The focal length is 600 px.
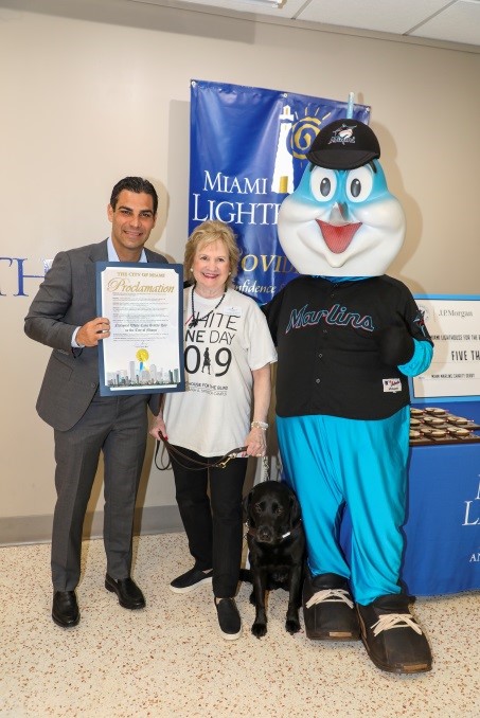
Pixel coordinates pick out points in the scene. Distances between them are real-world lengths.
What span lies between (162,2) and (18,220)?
1.11 metres

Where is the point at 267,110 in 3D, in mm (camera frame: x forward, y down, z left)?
(2633, -1096, -121)

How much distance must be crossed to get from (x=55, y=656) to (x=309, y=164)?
1870 mm

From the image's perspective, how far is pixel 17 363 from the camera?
2654mm

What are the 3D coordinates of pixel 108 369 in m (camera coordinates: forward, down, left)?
(1.91, 0.03, 0.42)

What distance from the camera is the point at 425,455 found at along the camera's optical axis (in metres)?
2.23

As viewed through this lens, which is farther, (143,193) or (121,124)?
(121,124)

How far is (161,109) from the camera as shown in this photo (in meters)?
2.62

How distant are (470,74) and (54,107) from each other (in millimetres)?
2034

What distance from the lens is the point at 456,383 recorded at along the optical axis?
2.83 m

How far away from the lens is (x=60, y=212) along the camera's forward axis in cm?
260

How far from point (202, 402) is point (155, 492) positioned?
105cm

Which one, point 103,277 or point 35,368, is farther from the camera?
point 35,368

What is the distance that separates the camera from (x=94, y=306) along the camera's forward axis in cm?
200

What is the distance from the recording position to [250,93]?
260cm

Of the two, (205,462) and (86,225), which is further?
(86,225)

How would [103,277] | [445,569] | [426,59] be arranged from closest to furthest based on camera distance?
[103,277], [445,569], [426,59]

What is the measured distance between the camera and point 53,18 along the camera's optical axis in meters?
2.45

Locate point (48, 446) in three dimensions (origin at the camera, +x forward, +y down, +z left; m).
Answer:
(2.75, 0.40, 0.88)

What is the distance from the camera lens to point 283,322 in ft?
7.16

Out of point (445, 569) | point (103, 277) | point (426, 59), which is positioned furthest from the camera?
point (426, 59)

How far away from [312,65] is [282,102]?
298 mm

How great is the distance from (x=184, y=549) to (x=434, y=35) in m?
2.68
